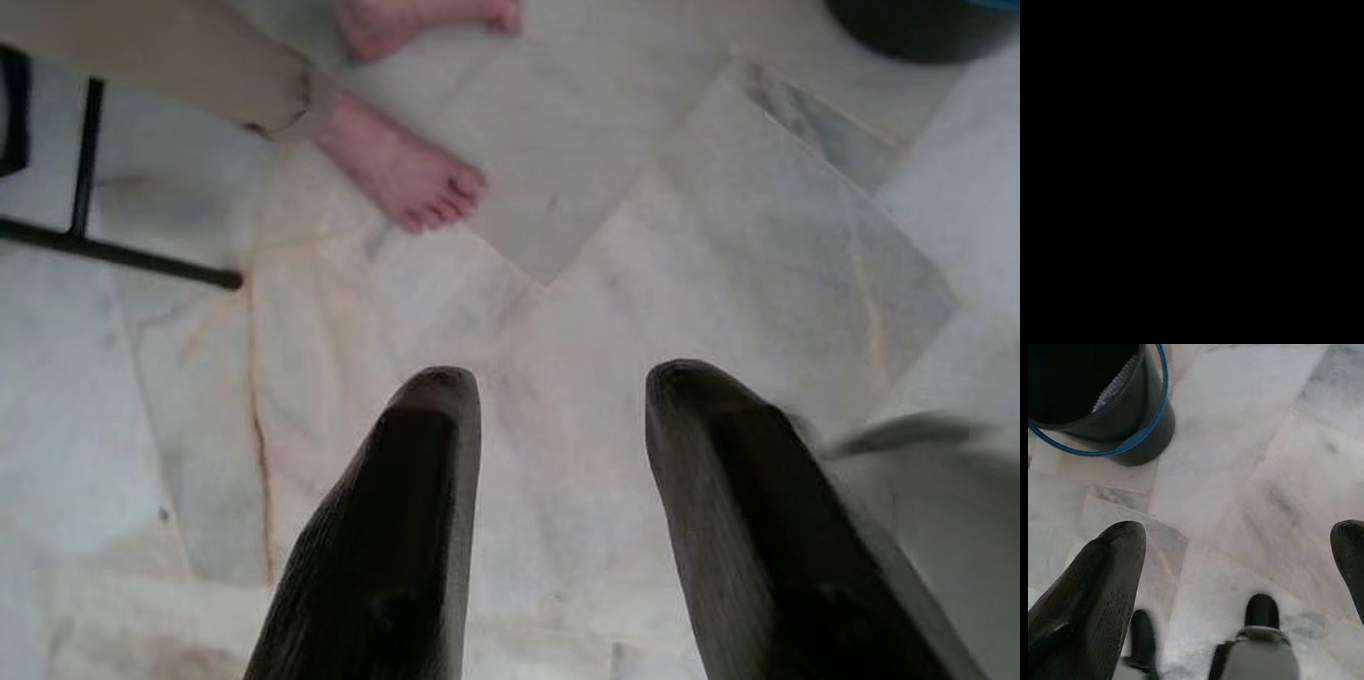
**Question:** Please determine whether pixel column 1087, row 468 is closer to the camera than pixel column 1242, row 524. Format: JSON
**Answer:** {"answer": false}

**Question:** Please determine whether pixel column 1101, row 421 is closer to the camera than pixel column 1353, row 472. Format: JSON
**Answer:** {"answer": true}

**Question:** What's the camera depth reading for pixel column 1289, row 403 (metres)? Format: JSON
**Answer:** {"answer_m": 0.692}

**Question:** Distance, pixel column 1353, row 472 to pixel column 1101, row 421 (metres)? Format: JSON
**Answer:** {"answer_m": 0.544}

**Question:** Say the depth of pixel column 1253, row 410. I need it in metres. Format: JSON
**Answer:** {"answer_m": 0.707}

